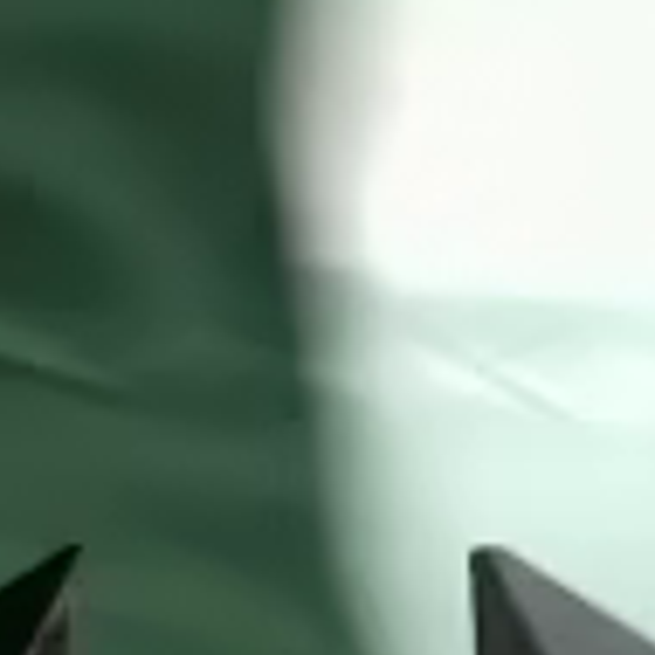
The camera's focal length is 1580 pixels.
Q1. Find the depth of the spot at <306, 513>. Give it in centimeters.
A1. The depth is 29.6cm.

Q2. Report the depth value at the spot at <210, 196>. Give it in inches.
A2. I'd estimate 10.3in.

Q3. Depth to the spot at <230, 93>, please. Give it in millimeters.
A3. The camera is 249mm from the spot at <230, 93>.

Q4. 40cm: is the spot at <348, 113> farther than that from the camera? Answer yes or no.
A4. No.

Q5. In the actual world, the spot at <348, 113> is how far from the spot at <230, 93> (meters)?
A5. It's about 0.019m.

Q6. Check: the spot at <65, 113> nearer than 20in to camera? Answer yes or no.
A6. Yes.

